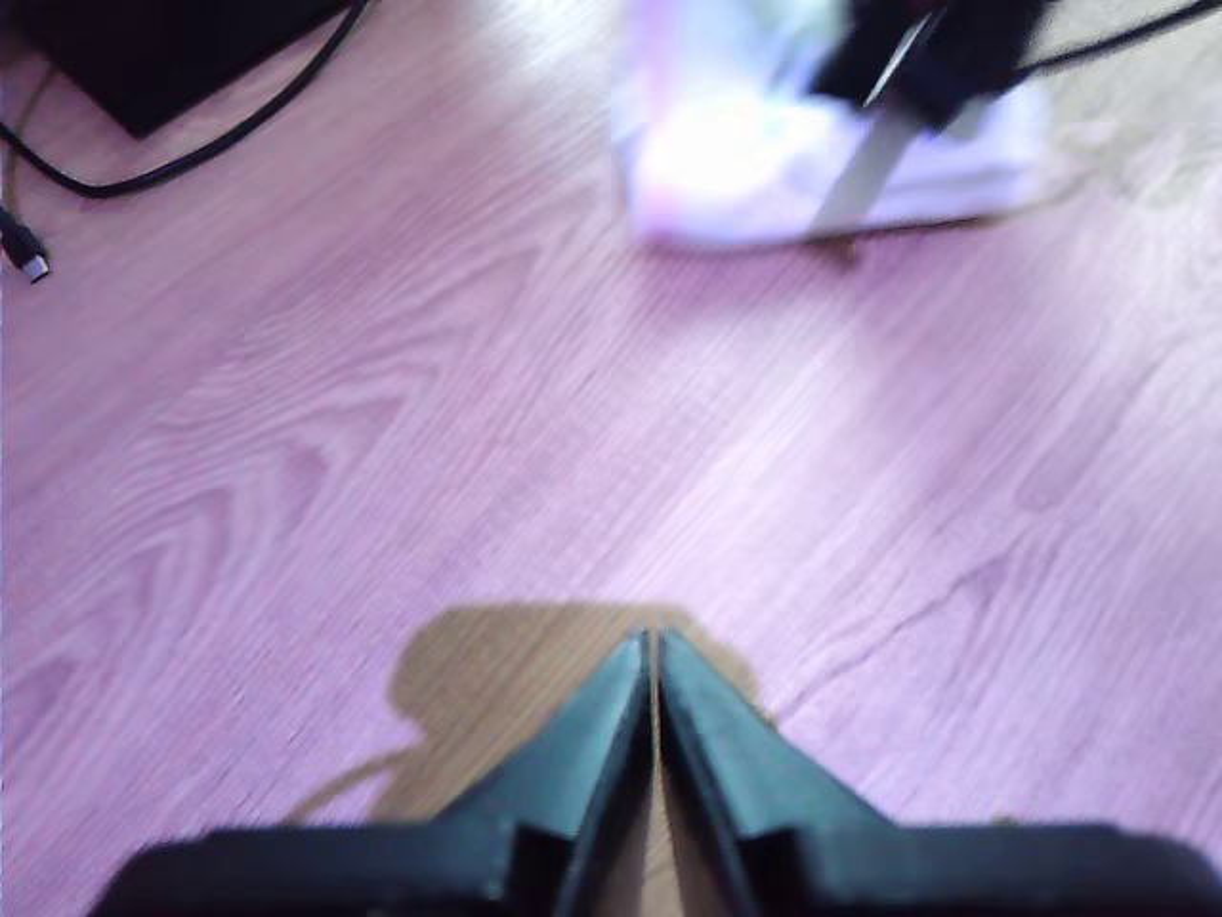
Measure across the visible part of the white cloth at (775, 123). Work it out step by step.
True span: about 15.9 cm
Edge pixels: (613, 123), (1047, 123)
Apparent span = 1047 - 613 = 434 px
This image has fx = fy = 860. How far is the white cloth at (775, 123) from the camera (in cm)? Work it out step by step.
Distance = focal length * true span / apparent span = 860 * 15.9 / 434 = 31.5 cm
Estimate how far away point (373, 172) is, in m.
0.333
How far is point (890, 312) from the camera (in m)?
0.282
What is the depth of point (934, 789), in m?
0.214
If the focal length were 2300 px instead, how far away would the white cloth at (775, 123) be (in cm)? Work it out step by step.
Distance = focal length * true span / apparent span = 2300 * 15.9 / 434 = 84.3 cm
